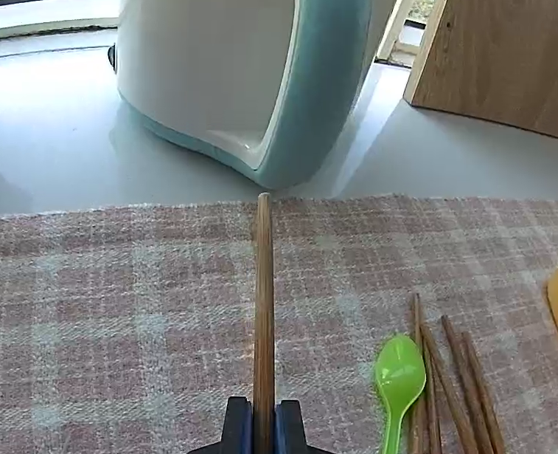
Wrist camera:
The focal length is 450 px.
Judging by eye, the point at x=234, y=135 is twenty-four centimetres from the camera.
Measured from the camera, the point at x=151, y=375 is eighteen centimetres away.
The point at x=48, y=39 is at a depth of thirty-four centimetres.
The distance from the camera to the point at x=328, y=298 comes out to twenty-two centimetres.
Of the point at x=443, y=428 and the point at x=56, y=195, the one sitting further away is the point at x=56, y=195.
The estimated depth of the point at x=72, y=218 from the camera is twenty-two centimetres.
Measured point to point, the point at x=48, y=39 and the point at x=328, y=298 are thirty-two centimetres apart.
